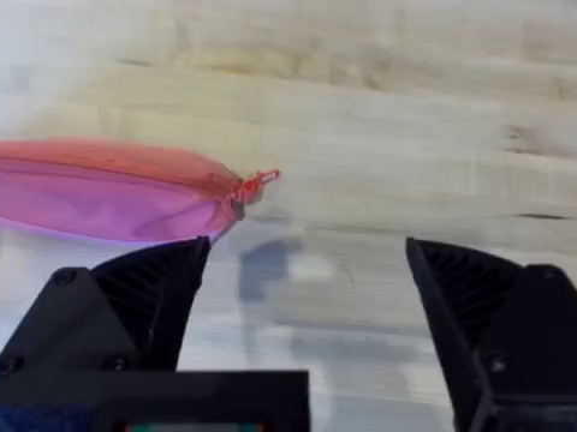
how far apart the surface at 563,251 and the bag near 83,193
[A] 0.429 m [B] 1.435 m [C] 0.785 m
A
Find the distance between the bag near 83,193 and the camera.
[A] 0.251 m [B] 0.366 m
B
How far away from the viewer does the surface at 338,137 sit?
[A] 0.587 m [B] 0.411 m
B
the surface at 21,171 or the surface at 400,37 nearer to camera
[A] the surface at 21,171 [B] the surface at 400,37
A
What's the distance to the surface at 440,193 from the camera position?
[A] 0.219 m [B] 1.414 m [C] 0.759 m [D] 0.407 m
D
